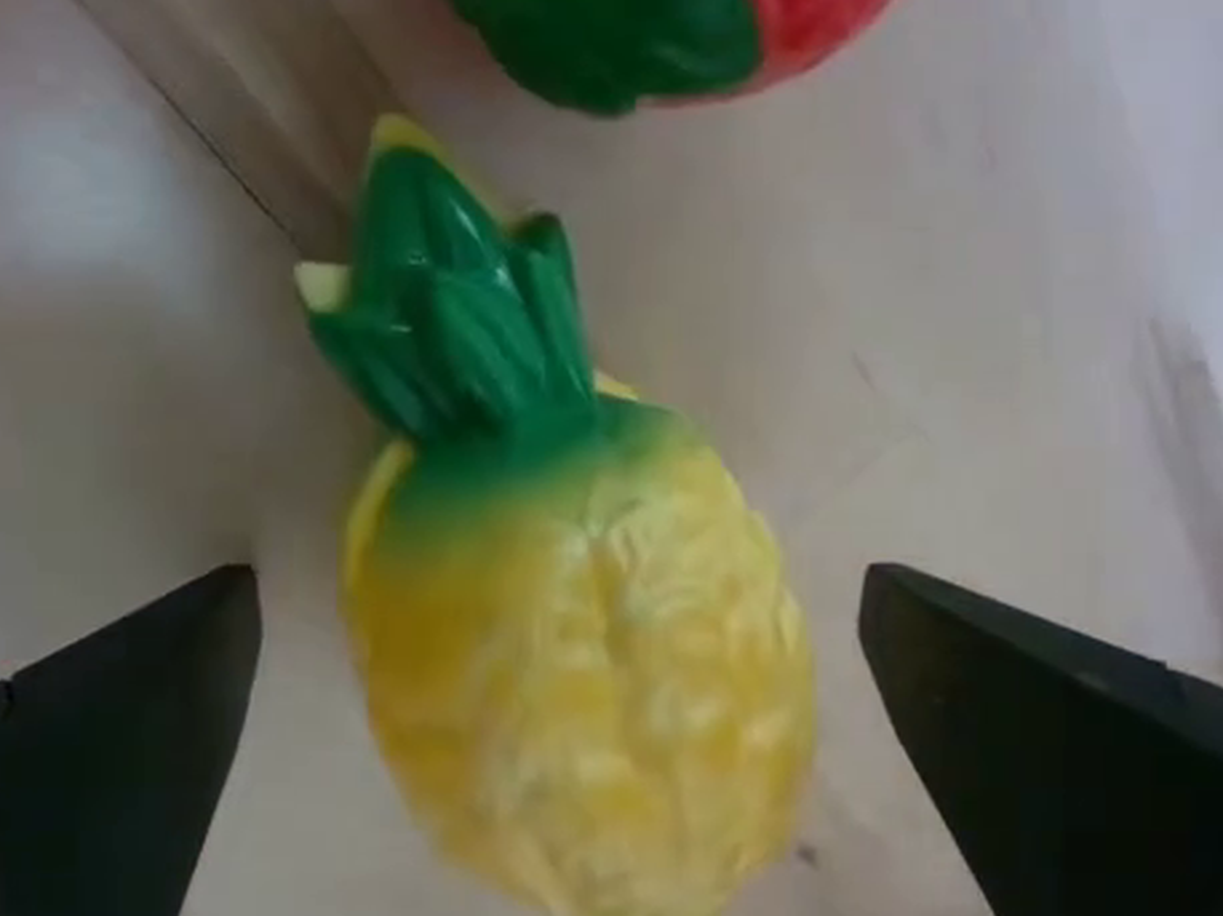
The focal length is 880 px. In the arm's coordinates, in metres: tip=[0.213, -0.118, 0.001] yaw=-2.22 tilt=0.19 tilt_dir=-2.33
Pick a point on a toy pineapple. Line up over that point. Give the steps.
Toy pineapple: pixel (572, 655)
Going straight down, the gripper lands at: (587, 602)
Gap right in the picture ≈ -0.011 m
Gap up in the picture ≈ 0.014 m (measured parallel to the ground, though from here the point appears below the landing spot)
Picture right, in the arm's axes = (cos(yaw), sin(yaw)) = (cos(-2.22), sin(-2.22)) = (-0.605, -0.797)
Picture up, in the arm's axes = (-sin(yaw), cos(yaw)) = (0.797, -0.605)
Move = gap right * picture right + gap up * picture up = -0.011 * (-0.605, -0.797) + 0.014 * (0.797, -0.605) = (0.018, 0.000) m
Goal = tip + move = (0.213, -0.118) + (0.018, 0.000) = (0.231, -0.118) m
Distance to move = sqrt(0.018^2 + 0.000^2) = 0.018 m
Lined up to begin with (within 0.02 m)? 0.018 < 0.02, so yes
